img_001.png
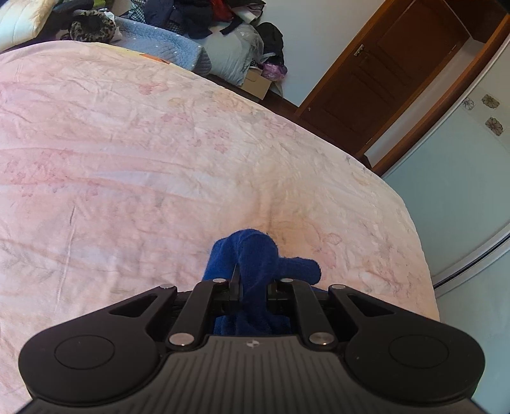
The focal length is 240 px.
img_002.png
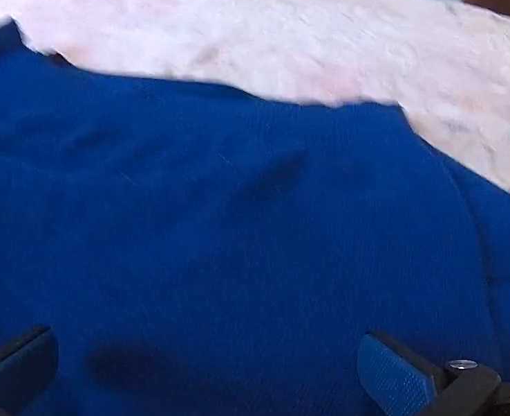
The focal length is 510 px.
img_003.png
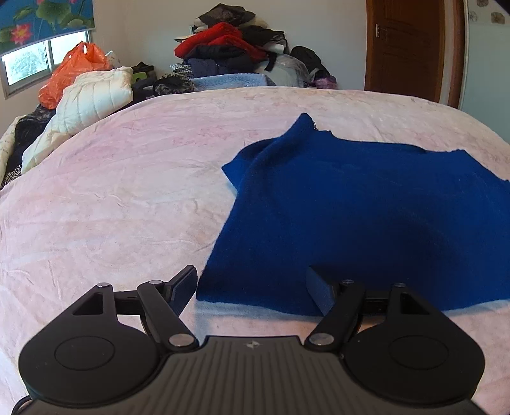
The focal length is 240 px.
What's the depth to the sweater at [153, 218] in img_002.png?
Around 20.3 cm

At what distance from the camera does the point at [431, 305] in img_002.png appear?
Around 18.5 cm

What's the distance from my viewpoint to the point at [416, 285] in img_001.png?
Around 43.9 cm

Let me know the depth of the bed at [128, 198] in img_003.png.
Around 25.8 cm

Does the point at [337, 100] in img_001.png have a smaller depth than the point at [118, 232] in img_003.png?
No

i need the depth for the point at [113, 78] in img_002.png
Around 34.3 cm

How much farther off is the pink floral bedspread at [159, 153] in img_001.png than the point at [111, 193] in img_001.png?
Around 6.9 cm

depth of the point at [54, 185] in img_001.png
Around 19.4 cm

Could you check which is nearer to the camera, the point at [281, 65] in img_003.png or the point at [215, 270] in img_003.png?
The point at [215, 270] in img_003.png

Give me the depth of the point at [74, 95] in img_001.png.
Around 26.9 cm

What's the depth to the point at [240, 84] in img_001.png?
Around 159.3 cm

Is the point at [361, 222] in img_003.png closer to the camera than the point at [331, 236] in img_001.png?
Yes

